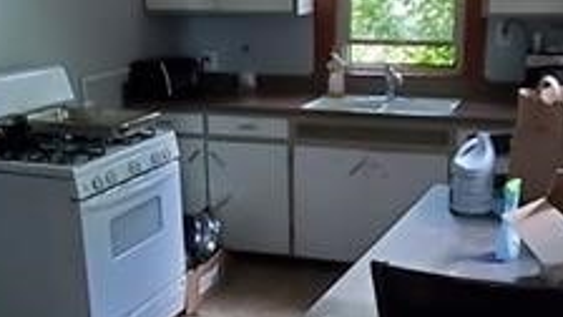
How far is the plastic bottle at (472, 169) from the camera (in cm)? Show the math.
Endpoints: (478, 131), (473, 218)
True span: about 25.7 cm
Span in the image = sqrt((478 - 473)^2 + (218 - 131)^2) = 87 px
Focal length: about 770 px
Depth = focal length * true span / span in the image = 770 * 25.7 / 87 = 227.5 cm
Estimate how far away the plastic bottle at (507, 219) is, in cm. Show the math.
Endpoints: (509, 178), (507, 262)
True span: about 22.5 cm
Span in the image = sqrt((509 - 507)^2 + (262 - 178)^2) = 84 px
Depth = focal length * true span / span in the image = 770 * 22.5 / 84 = 206.2 cm
